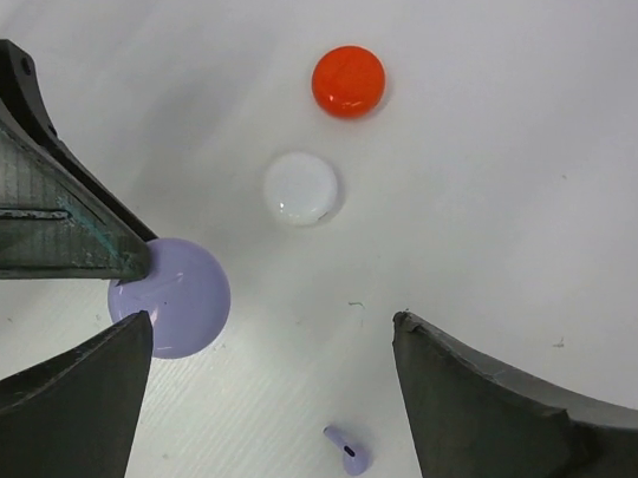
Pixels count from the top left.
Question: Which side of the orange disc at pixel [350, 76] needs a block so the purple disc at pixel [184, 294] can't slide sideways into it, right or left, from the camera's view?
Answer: left

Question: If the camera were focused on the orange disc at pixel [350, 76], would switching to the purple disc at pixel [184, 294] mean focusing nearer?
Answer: yes

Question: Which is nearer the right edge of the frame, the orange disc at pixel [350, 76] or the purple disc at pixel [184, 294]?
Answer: the orange disc

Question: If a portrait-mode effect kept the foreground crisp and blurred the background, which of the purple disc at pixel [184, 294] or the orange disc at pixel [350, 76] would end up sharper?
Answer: the purple disc

